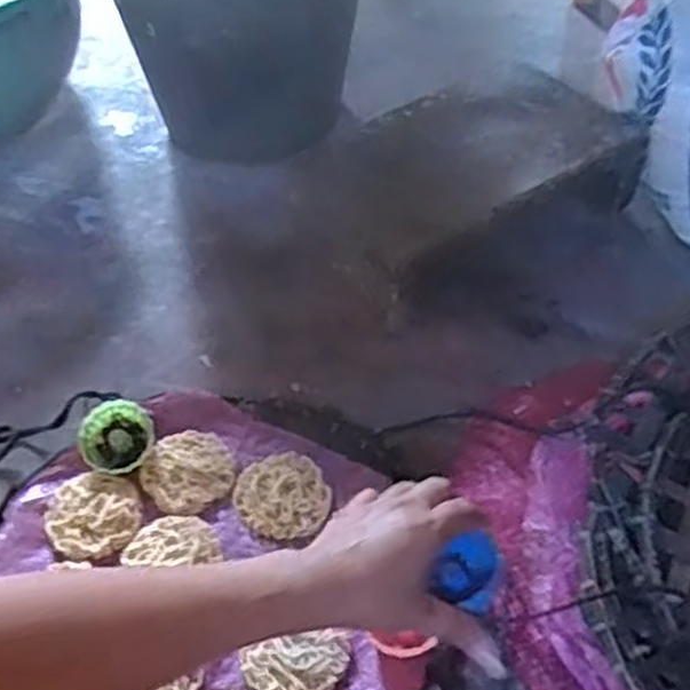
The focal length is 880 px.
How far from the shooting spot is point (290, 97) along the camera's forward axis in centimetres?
104.0

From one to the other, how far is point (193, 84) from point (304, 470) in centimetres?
49.7

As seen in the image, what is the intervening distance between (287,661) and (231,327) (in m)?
0.367

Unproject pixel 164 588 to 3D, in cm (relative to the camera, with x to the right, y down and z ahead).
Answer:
(-9.0, 12.1, 43.2)

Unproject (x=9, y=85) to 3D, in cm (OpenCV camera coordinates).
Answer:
(-40.3, -31.2, 104.1)

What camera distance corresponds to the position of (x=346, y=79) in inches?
42.42

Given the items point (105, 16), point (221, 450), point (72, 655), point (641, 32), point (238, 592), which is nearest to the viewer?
point (72, 655)

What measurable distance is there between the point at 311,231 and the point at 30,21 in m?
0.404

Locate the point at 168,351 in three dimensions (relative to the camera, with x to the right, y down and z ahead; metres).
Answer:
(-0.169, 0.007, 0.832)

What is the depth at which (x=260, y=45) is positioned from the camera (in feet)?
3.177

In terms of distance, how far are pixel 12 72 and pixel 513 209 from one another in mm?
615

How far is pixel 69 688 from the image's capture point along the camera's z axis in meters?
0.409

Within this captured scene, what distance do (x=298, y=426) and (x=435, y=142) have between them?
1.058 ft

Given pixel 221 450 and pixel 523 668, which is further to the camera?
pixel 221 450

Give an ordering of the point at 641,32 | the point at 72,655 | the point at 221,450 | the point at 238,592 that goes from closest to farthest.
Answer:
the point at 72,655
the point at 238,592
the point at 221,450
the point at 641,32

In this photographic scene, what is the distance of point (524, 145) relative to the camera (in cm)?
86.4

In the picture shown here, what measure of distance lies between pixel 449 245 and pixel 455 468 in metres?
0.201

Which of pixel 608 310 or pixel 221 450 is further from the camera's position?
pixel 608 310

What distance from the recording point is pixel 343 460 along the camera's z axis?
734 mm

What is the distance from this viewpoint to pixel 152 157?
41.31 inches

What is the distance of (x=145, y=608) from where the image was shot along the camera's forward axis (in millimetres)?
426

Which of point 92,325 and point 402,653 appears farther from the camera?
point 92,325

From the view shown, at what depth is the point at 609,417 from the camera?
0.686 m
